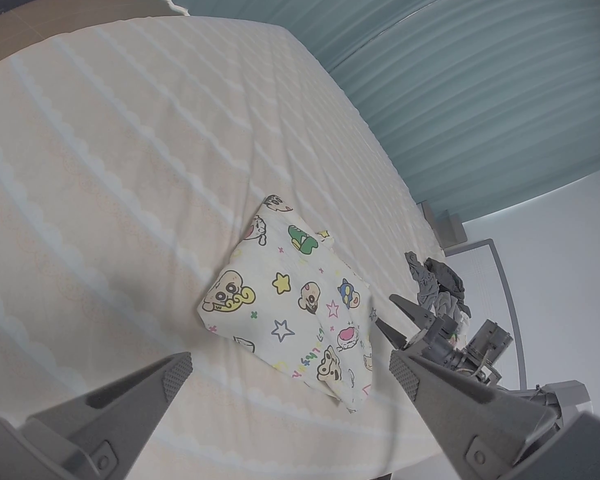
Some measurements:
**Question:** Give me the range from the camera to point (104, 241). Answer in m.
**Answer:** That's 0.144 meters.

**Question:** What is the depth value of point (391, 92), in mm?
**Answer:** Close to 1168 millimeters.

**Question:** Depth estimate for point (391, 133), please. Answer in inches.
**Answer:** Around 54.2 inches.

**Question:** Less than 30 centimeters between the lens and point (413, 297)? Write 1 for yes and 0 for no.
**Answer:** 0

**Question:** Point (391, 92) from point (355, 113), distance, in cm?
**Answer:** It's about 45.5 centimeters.

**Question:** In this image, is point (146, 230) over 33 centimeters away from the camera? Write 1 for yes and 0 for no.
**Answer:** 0

